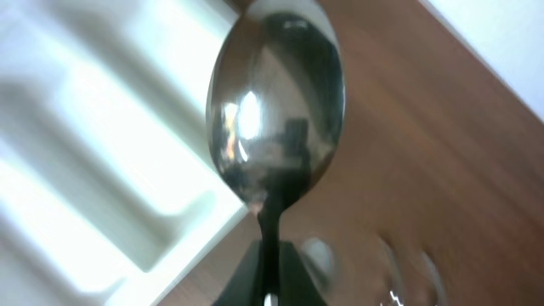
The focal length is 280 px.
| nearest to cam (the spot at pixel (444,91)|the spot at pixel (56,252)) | the spot at pixel (56,252) |
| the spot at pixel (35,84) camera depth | 277 mm |
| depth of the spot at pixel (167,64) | 293 mm |
